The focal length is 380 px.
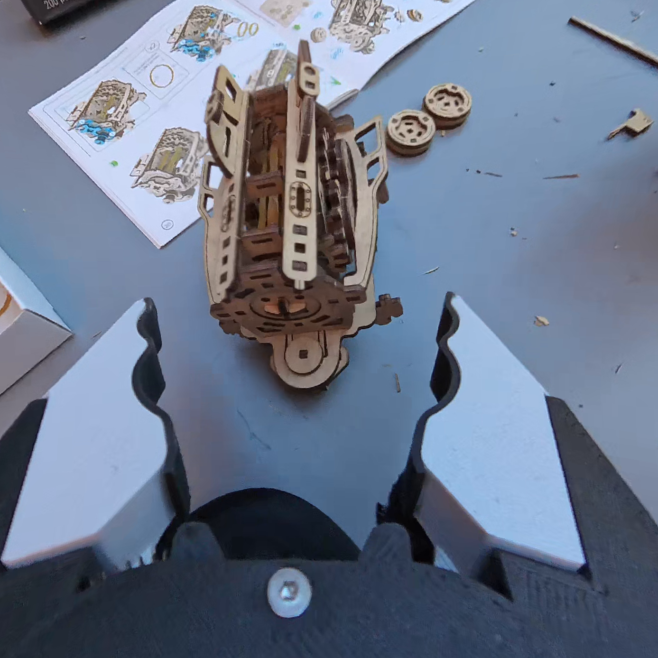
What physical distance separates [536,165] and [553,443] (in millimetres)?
190

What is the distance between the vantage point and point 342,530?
15.0 centimetres

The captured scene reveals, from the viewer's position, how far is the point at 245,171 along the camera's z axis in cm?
12.4

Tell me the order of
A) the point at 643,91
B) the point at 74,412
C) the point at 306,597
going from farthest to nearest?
the point at 643,91, the point at 74,412, the point at 306,597

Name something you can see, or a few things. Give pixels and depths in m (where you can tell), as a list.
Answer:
- grey table (535,364)
- white tray (32,304): 0.158 m
- thin stick (634,50): 0.243 m
- partly built wooden model (289,206): 0.114 m

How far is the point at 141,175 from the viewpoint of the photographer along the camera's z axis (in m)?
0.209

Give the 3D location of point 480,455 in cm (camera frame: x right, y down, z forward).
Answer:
(2.8, 2.4, 7.5)

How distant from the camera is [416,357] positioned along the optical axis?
7.05 inches

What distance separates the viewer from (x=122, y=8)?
0.257m

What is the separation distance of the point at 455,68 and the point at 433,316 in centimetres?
16.6

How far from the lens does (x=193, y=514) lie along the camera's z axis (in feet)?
0.481

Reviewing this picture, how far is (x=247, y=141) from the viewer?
5.08 inches

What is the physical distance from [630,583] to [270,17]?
0.321 meters

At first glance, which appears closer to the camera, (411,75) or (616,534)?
(616,534)

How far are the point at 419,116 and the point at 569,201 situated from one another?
9.1cm

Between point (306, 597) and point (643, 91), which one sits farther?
point (643, 91)

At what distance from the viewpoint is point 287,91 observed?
0.441 ft

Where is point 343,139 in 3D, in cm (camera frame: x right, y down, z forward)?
(0.5, -7.4, 15.0)
